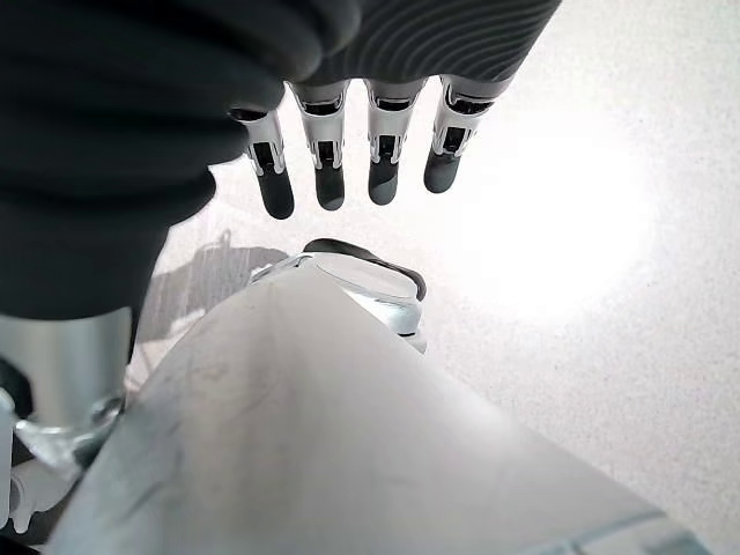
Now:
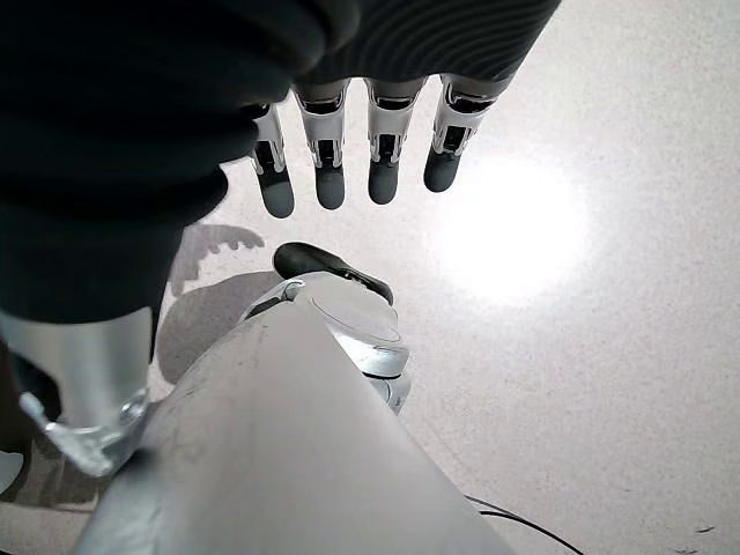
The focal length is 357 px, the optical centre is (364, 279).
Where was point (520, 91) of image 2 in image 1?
[544, 60]
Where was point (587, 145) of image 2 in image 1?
[624, 107]
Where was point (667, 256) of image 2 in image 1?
[727, 219]
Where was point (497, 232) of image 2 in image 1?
[532, 210]
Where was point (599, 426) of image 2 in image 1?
[666, 412]
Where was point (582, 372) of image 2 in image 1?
[641, 354]
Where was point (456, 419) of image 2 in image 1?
[504, 411]
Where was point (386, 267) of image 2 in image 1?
[417, 256]
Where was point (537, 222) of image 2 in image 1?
[575, 195]
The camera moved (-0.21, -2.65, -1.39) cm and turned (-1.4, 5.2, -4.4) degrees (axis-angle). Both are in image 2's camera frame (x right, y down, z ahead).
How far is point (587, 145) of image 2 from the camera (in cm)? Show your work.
In image 1: (624, 107)
Lens distortion: small
With the camera's turn undone = (624, 107) rotated by (1.4, -5.2, 4.4) degrees = (592, 125)
Parallax in y = 125 - 145 = -20 px
Pixels from centre = 125 - 279 = -154 px
Depth = (focal length × move down - pixels from centre × move ahead) / parallax = (357 × (-2.65) - (-154) × (-1.39)) / (-20) = (-946.05 - 214.06) / (-20) = -1160.11 / (-20) = 58.0 cm
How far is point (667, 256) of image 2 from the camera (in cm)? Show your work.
In image 1: (727, 219)
Lens distortion: small
With the camera's turn undone = (727, 219) rotated by (1.4, -5.2, 4.4) degrees = (671, 240)
Parallax in y = 240 - 256 = -16 px
Pixels from centre = 240 - 279 = -39 px
Depth = (focal length × move down - pixels from centre × move ahead) / parallax = (357 × (-2.65) - (-39) × (-1.39)) / (-16) = (-946.05 - 54.21) / (-16) = -1000.26 / (-16) = 62.5 cm
